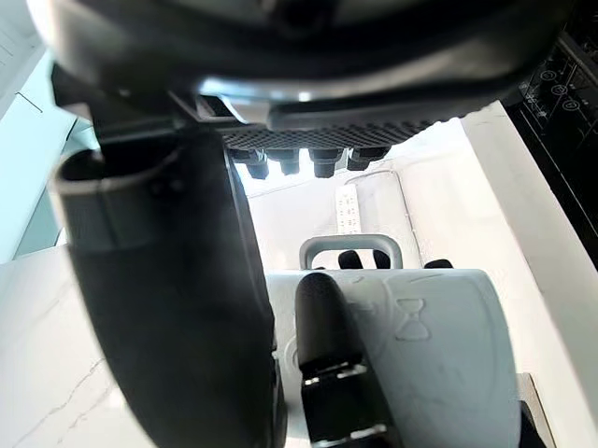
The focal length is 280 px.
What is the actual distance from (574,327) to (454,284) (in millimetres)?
158

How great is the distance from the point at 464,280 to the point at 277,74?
8.7cm

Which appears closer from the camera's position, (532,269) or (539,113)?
(532,269)

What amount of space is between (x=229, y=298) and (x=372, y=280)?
57 mm

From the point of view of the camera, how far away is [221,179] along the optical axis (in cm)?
6.0

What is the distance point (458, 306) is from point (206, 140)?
0.09 metres

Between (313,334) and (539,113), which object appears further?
(539,113)

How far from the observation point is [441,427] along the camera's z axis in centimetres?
7.8

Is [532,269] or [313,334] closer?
[313,334]

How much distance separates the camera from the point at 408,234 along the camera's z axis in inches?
32.19

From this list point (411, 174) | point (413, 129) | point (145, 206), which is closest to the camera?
point (145, 206)

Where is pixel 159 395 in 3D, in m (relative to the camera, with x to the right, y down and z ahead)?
(-0.029, 0.034, 0.058)

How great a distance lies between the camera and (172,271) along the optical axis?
54 millimetres

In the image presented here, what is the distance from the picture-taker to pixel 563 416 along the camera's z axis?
0.617ft

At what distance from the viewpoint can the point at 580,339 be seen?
0.575 feet

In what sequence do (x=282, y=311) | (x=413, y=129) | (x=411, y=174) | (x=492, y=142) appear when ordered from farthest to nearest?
(x=411, y=174) → (x=492, y=142) → (x=282, y=311) → (x=413, y=129)

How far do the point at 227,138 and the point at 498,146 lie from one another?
267mm

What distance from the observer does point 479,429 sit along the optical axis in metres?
0.08

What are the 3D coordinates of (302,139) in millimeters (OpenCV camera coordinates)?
(0, -26, 82)

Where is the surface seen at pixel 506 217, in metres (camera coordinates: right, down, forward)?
(0.166, -0.009, 0.226)

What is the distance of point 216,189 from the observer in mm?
59

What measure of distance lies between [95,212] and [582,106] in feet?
1.34

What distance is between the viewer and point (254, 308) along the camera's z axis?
0.07m
